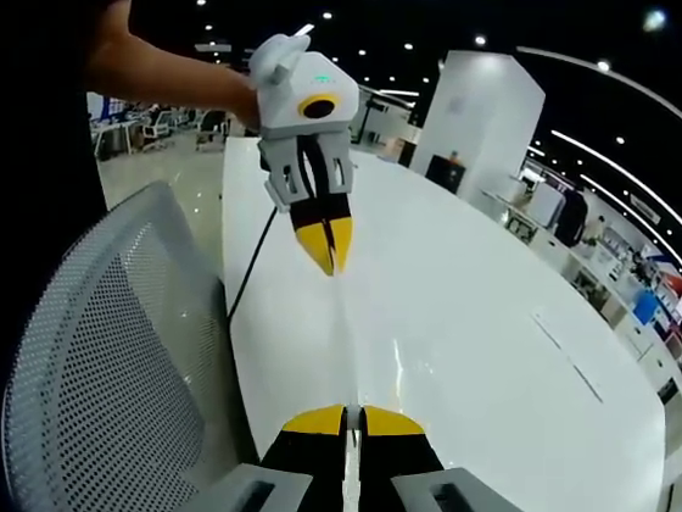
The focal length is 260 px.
Input: So how far is point [202, 124] from point [476, 113], in centimeters?
Output: 484.4 centimeters
Input: What distance is point [480, 228] from the camera at, in centimeters?
Output: 93.0 centimeters
Input: Estimate how far point [492, 366] lies from point [218, 395] in the physical scene. Give it in centimeters.
Output: 35.9 centimeters
Input: Tell me how far into the scene point [476, 113] sits, measured from the camera. Give it in centimeters.
Output: 234.2 centimeters
Input: Depth of point [359, 255] from the viewer, in centimeters?
Output: 47.2 centimeters
Input: Compute the depth of point [163, 223] in camera coordinates. Give it in centimeters.
Output: 23.1 centimeters
